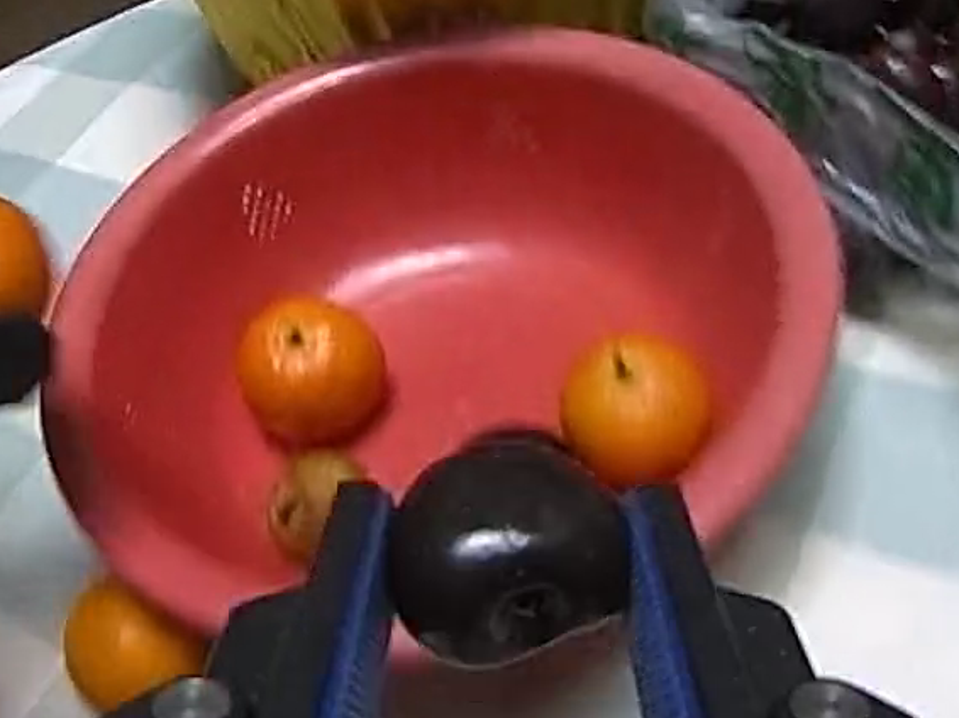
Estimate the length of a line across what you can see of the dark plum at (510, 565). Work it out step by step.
Actual size ~ 2.5 cm
Edges: (461, 449), (545, 645)
Apparent size = sqrt((545 - 461)**2 + (645 - 449)**2) = 213 px
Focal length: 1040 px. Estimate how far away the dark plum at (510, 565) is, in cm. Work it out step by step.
Depth = focal length * actual size / apparent size = 1040 * 2.5 / 213 = 12.2 cm
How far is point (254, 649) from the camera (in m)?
0.089
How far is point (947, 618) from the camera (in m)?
0.219
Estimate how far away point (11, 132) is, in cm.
42.8
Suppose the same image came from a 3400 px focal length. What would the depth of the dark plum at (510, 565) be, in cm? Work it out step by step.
Depth = focal length * actual size / apparent size = 3400 * 2.5 / 213 = 39.9 cm
